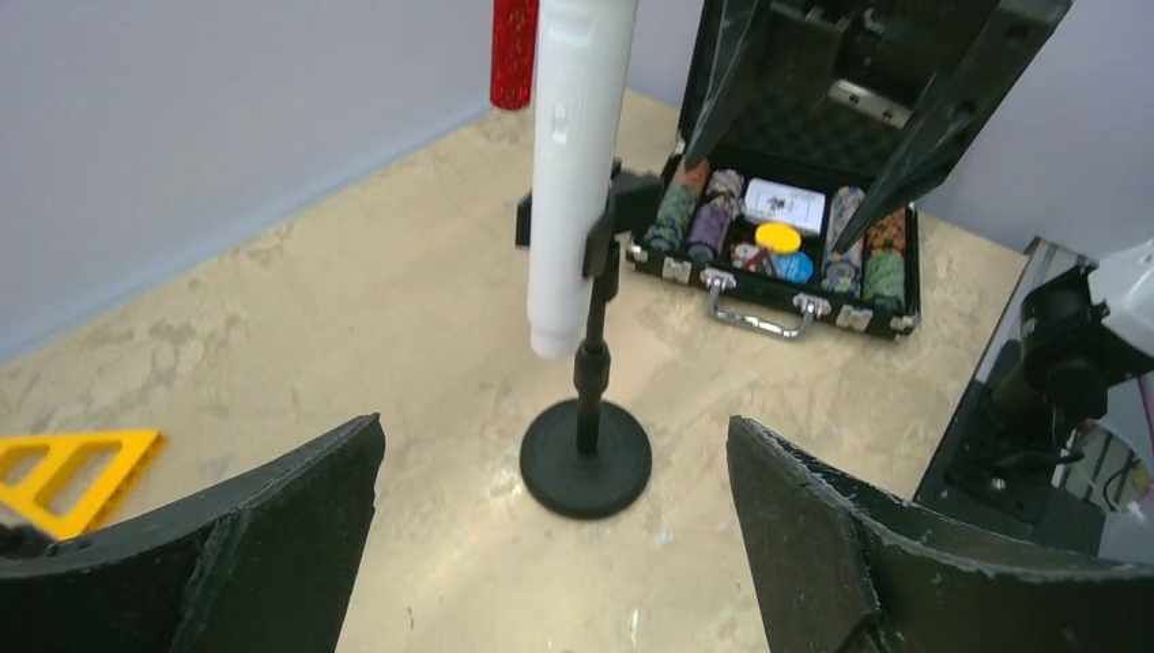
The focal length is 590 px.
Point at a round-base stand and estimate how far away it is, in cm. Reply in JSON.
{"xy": [587, 486], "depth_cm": 46.4}
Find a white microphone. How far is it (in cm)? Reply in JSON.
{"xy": [587, 87], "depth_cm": 21.3}
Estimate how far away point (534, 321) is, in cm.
29.3
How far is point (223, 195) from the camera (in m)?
0.65
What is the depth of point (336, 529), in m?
0.12
